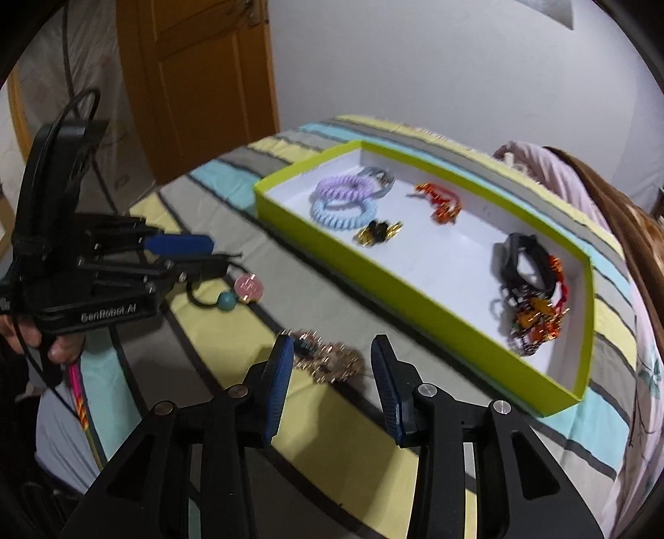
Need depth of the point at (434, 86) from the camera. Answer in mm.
867mm
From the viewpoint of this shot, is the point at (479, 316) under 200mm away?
yes
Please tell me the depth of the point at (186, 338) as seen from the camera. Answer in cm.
14.6cm
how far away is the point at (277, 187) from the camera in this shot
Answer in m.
0.219m
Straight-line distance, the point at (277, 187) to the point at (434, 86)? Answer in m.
1.172m
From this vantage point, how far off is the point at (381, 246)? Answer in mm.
192mm
